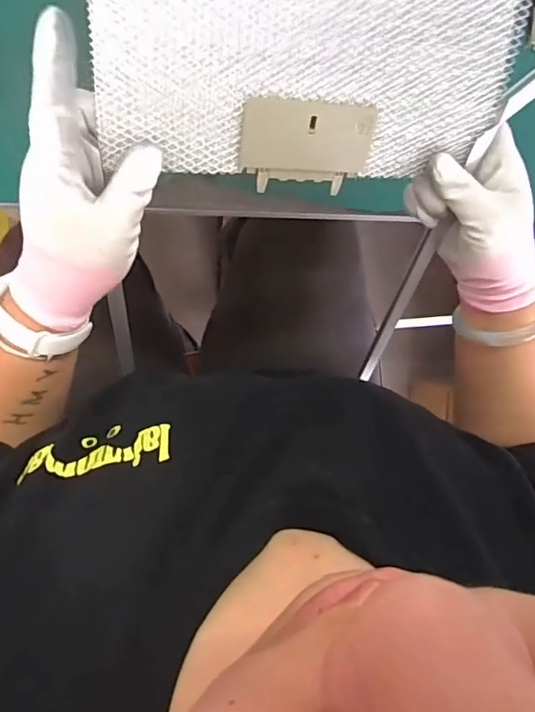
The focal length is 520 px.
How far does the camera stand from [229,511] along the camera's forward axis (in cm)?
27.7

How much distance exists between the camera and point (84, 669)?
207mm

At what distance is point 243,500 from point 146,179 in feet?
0.633

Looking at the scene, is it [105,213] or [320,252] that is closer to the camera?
[105,213]

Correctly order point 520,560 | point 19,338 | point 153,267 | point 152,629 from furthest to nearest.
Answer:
point 153,267 → point 19,338 → point 520,560 → point 152,629

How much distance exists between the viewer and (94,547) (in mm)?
250

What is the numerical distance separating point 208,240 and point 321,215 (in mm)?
702

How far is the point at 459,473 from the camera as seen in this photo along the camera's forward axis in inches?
12.66

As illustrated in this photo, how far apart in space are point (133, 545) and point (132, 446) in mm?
71

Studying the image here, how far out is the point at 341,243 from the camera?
681 mm

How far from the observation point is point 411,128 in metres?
0.337

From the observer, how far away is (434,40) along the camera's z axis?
31.4 centimetres

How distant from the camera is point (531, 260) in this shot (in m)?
0.392

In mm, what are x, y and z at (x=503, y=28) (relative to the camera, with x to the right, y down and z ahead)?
(144, -200, 319)

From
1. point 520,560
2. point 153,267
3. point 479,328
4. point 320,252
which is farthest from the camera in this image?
point 153,267

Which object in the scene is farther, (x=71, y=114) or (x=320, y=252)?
(x=320, y=252)

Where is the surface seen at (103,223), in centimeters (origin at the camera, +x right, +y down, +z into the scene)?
(-9.7, -7.8, 30.6)

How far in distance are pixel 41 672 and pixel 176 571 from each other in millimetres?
67

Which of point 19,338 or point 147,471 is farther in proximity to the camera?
point 19,338

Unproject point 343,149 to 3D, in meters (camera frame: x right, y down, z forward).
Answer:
(0.049, -0.133, 0.336)

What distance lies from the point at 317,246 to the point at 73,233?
429 millimetres

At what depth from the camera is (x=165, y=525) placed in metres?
0.265
